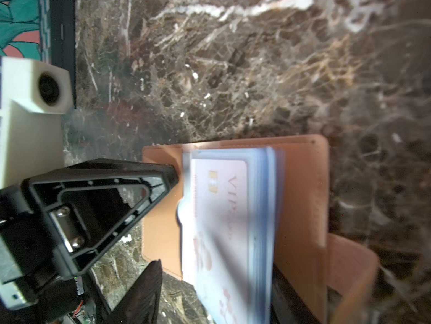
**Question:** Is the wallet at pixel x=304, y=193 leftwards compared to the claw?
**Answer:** no

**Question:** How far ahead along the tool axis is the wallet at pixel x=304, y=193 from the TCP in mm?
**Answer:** 8 mm

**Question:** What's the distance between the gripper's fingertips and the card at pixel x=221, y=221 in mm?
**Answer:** 24 mm

